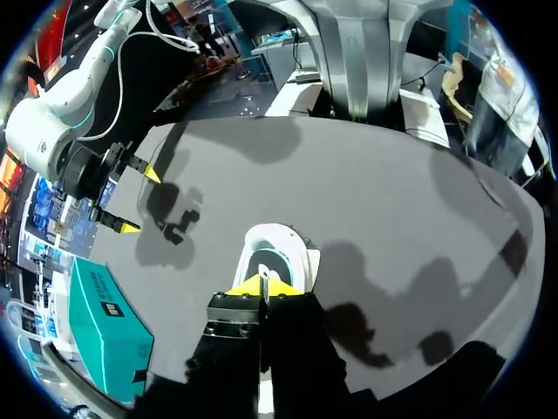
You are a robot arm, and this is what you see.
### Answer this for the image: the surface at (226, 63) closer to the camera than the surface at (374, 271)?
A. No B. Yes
A

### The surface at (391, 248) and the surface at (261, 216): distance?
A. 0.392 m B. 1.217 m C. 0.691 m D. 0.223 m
D

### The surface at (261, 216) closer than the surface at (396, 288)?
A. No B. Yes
A

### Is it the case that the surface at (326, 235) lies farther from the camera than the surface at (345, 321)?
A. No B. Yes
B

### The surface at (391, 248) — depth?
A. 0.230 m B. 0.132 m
A

